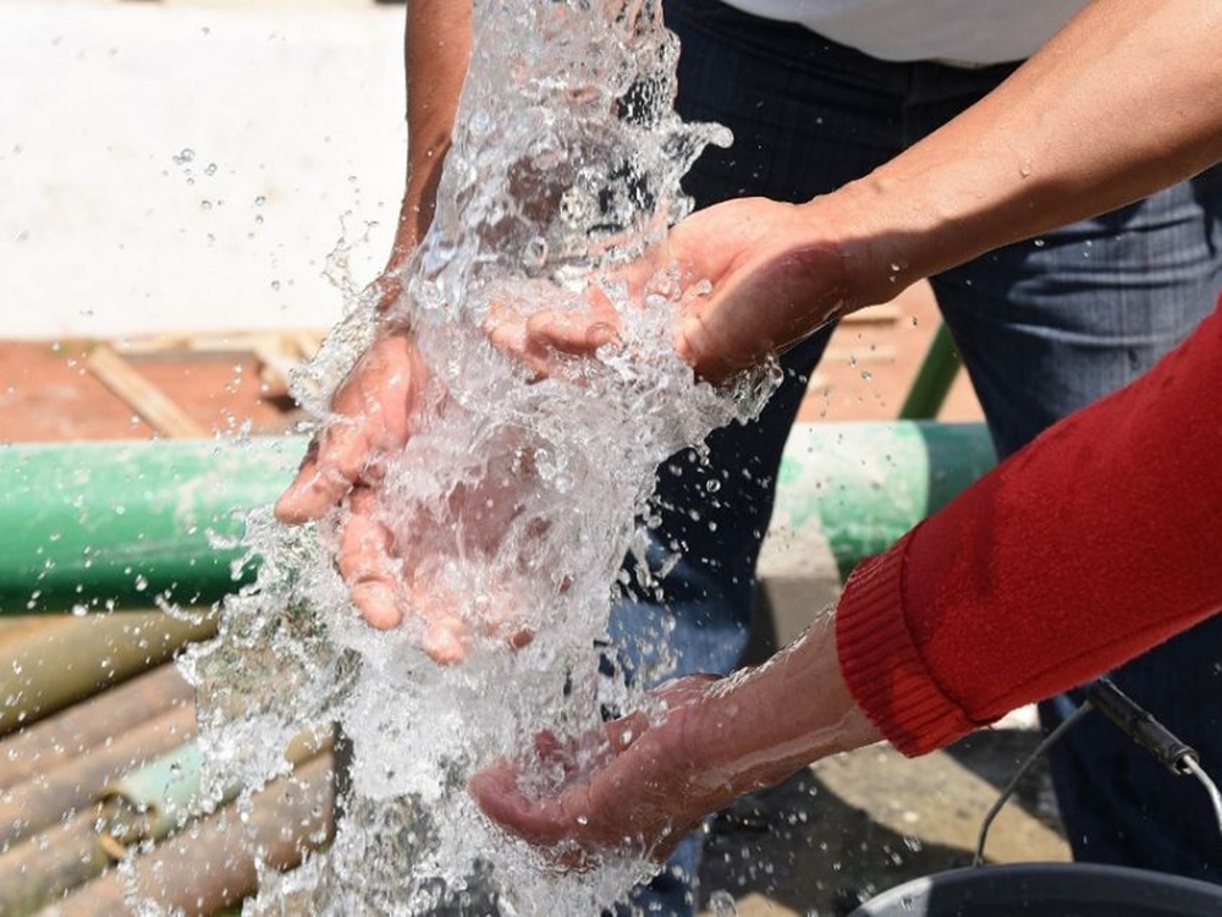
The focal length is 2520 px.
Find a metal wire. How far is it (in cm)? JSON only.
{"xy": [1023, 772], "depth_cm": 134.3}
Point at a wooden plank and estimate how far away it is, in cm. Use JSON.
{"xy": [142, 395], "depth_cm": 280.8}
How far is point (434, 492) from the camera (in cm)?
141.1
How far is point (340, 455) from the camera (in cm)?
137.8
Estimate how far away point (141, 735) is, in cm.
183.0
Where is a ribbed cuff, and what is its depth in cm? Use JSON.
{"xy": [892, 658], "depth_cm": 112.1}
